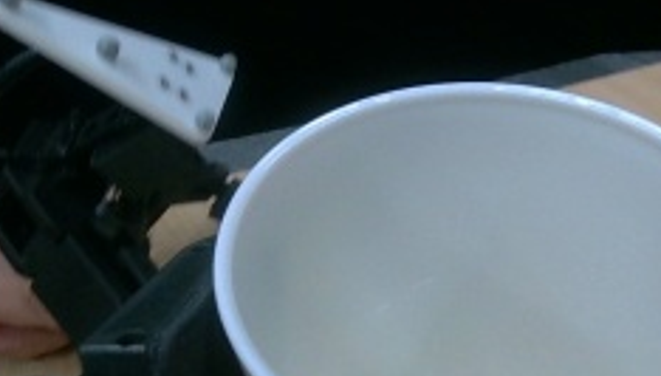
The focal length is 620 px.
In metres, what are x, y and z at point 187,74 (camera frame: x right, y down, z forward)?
(-0.051, -0.041, 0.238)

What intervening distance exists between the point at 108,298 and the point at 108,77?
0.074 m

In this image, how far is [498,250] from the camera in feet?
0.359

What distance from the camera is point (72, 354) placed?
11.59 inches

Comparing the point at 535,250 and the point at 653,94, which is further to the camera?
the point at 653,94

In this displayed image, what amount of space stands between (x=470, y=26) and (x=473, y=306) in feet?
3.206

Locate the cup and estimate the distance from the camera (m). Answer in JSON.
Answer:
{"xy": [501, 312], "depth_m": 0.116}

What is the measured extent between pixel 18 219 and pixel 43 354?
8.8 cm

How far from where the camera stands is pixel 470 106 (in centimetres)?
9.6

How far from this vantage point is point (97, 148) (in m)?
0.222

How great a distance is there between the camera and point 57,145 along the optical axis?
22.2 centimetres

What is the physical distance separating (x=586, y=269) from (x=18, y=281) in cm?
21.6

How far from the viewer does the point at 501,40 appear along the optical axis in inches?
41.96

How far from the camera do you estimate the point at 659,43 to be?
4.045 feet

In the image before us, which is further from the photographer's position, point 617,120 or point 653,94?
point 653,94

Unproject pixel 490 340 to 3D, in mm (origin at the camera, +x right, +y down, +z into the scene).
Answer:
(33, 31, 120)

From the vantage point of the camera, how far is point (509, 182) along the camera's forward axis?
10.2 cm
